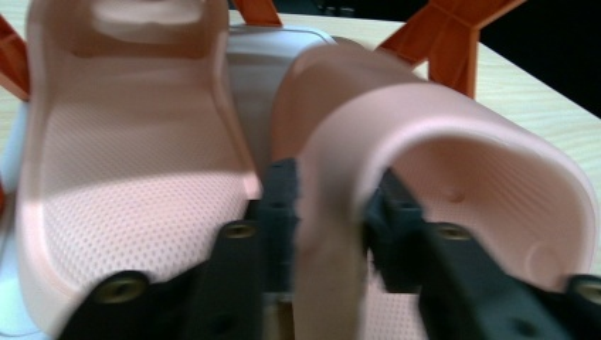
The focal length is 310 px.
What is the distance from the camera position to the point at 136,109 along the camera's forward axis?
0.465 feet

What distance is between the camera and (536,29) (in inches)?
33.66

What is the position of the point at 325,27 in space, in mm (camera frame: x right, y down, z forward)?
(30, -173, 371)

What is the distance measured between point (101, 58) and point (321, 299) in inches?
7.04

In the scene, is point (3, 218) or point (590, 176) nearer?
point (3, 218)

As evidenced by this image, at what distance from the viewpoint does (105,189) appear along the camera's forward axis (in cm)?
10.6

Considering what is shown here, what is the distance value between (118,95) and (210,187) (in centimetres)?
7.6

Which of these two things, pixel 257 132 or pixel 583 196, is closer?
pixel 583 196

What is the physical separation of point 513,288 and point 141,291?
0.067 meters

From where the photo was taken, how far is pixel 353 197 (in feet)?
0.291

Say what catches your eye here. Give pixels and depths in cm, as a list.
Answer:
- orange legs [455,34]: 18.2 cm

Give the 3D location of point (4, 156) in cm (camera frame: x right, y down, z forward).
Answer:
(-15.2, -0.7, 15.7)

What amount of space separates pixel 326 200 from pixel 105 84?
13.2 cm

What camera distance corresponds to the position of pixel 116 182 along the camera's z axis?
0.108 m

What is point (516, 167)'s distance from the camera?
0.385 feet

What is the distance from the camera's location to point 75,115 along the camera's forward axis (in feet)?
0.428

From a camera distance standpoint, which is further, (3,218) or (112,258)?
(3,218)

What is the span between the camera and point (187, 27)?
0.730ft
